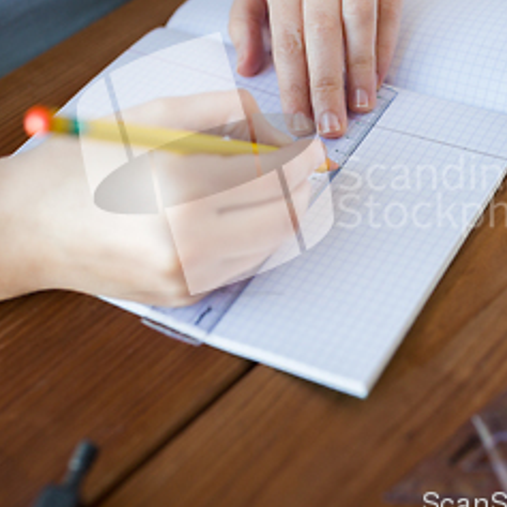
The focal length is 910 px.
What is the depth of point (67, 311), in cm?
42.0
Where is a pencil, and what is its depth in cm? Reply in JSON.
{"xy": [146, 135], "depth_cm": 43.4}
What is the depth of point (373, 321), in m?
0.394
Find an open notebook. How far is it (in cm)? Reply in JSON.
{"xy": [401, 144], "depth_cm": 47.1}
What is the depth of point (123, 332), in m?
0.409
